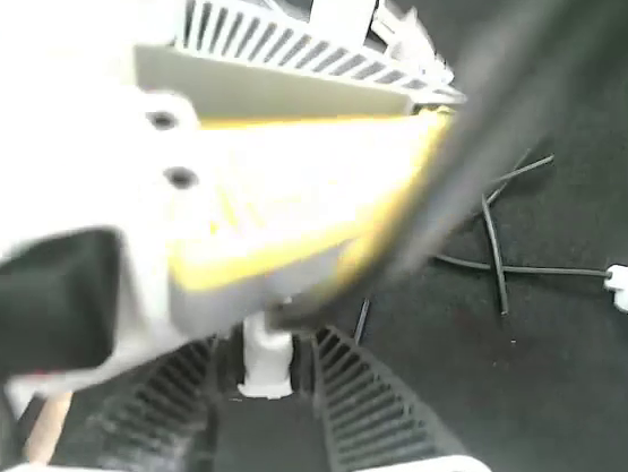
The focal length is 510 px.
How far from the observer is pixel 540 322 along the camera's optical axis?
9.33 inches

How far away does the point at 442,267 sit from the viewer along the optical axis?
24.2 centimetres

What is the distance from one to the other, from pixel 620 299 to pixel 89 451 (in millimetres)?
231

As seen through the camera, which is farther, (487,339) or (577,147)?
(577,147)

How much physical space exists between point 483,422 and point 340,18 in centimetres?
20.5

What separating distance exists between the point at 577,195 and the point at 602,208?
13mm

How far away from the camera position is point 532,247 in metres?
0.24

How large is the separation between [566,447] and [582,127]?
0.15 m

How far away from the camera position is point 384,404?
9.2cm

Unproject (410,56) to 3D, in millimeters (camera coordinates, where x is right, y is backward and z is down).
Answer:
(48, -259, -90)

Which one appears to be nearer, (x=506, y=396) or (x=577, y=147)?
(x=506, y=396)

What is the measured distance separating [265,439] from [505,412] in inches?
4.11

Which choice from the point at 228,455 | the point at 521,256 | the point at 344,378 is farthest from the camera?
the point at 521,256

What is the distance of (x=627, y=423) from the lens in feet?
0.75

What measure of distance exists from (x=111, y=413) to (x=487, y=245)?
19.7 centimetres

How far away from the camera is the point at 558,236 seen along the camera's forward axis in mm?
247

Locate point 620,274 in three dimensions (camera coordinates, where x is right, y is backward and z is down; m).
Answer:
(0.136, -0.235, 0.017)

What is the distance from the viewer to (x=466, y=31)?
0.27m

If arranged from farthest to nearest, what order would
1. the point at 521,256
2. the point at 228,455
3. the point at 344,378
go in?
1. the point at 521,256
2. the point at 228,455
3. the point at 344,378

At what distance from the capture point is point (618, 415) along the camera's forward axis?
0.23m

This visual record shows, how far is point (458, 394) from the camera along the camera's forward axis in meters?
0.23

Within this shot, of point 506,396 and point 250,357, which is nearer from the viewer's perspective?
point 250,357

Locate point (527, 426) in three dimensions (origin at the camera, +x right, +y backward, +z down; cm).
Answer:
(9.2, -22.7, 8.2)
